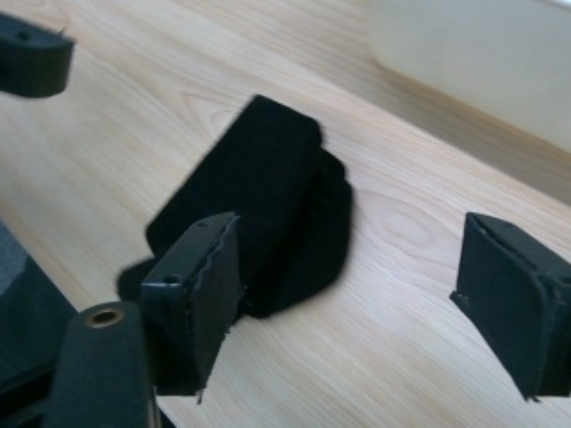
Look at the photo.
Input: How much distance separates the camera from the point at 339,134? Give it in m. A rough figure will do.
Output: 0.21 metres
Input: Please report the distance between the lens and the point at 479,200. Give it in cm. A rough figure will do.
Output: 17 centimetres
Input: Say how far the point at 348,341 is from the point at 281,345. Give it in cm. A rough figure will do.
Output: 3 centimetres
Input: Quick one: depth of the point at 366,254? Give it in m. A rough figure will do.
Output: 0.18 metres
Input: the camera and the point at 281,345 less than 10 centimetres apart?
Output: no
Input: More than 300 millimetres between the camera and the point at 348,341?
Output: no
